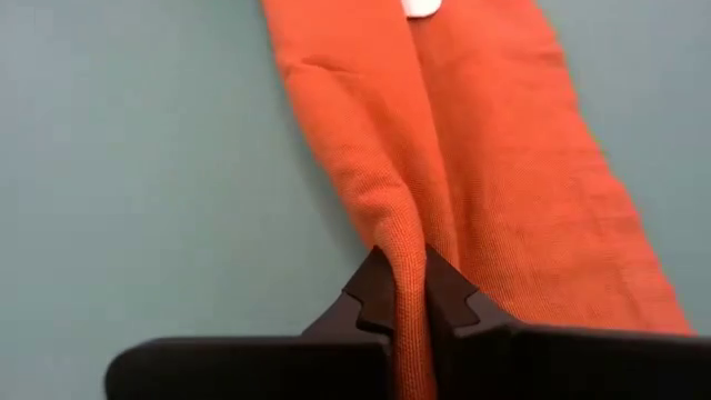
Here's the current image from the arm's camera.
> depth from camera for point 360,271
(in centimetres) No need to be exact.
9 centimetres
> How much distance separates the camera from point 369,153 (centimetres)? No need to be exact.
13 centimetres
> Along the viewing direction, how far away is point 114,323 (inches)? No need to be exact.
5 inches
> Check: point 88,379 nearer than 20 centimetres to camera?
yes
